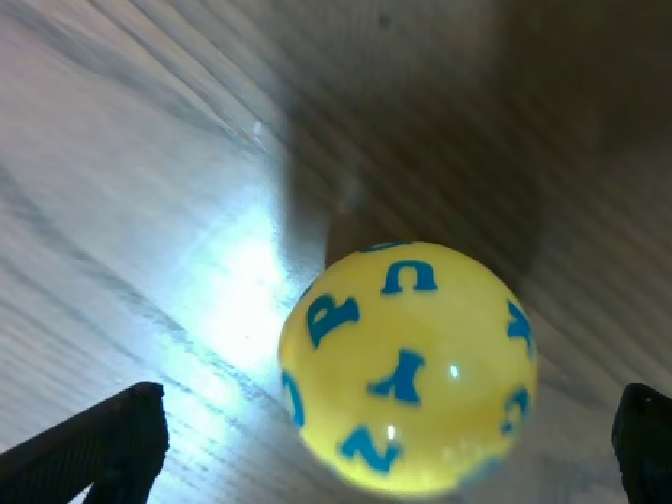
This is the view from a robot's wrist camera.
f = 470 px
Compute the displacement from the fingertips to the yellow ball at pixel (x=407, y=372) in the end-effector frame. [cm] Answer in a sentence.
Seen from the gripper's frame, the fingertips reach the yellow ball at pixel (x=407, y=372) by moving 0.6 cm to the right, 0.6 cm up and 0.4 cm forward.
